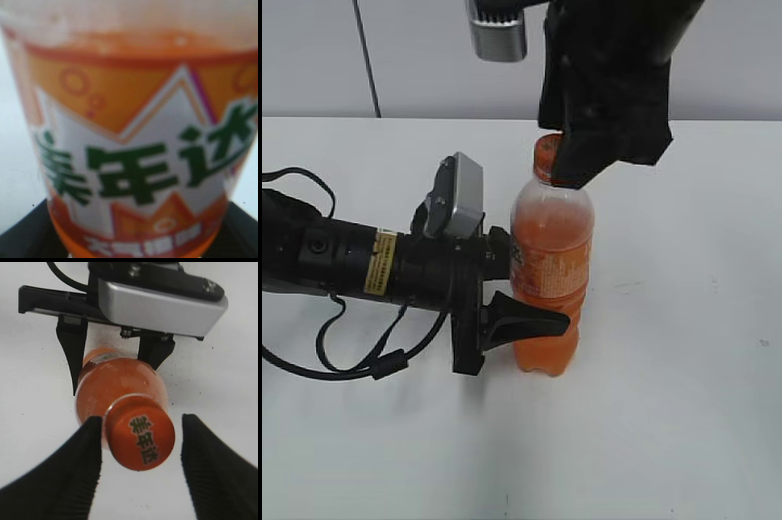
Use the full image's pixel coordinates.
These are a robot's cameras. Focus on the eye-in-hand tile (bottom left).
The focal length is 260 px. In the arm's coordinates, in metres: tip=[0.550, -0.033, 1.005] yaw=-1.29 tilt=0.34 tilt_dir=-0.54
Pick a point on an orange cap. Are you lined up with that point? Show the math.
Orange cap: at (140, 433)
Going straight down, the gripper lands at: (143, 436)
Gap right in the picture ≈ -0.004 m
Gap up in the picture ≈ 0.005 m
Picture right, in the arm's axes = (cos(yaw), sin(yaw)) = (cos(-1.29), sin(-1.29)) = (0.277, -0.961)
Picture up, in the arm's axes = (-sin(yaw), cos(yaw)) = (0.961, 0.277)
Move = gap right * picture right + gap up * picture up = -0.004 * (0.277, -0.961) + 0.005 * (0.961, 0.277) = (0.004, 0.005) m
Target = tip + move = (0.550, -0.033) + (0.004, 0.005) = (0.554, -0.028) m
Length of the move = sqrt(0.004^2 + 0.005^2) = 0.006 m
Lined up (within 0.02 m)? 0.006 < 0.02, so yes
